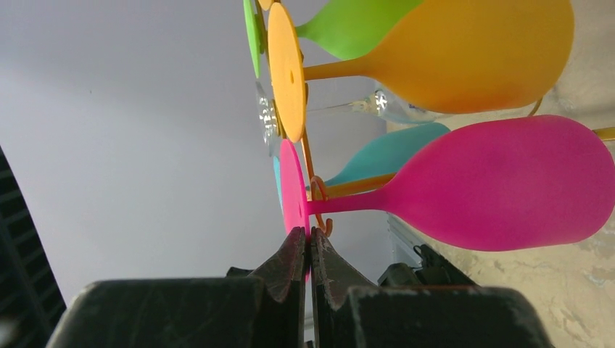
Q1. what depth is the spot at column 180, row 304 at
A: 6.4 centimeters
B: 3.2 centimeters
A1. B

Q2. what depth is the spot at column 41, row 326 at
A: 1200.5 centimeters
B: 382.5 centimeters
C: 215.9 centimeters
D: 677.6 centimeters
A2. C

Q3. what depth is the spot at column 87, row 48 at
A: 68.7 centimeters
B: 130.7 centimeters
A3. A

Q4. what depth is the spot at column 62, row 291 at
A: 81.8 centimeters
B: 121.7 centimeters
A4. A

Q5. what depth is the spot at column 587, row 36 at
A: 63.1 centimeters
B: 16.7 centimeters
C: 122.8 centimeters
D: 32.5 centimeters
A5. D

Q6. what depth is the spot at column 194, row 223 at
A: 269.4 centimeters
B: 84.3 centimeters
C: 150.7 centimeters
D: 481.6 centimeters
A6. B

Q7. Distance of the spot at column 299, row 238 from camera < 8.2 centimeters?
A: No
B: Yes
A7. A

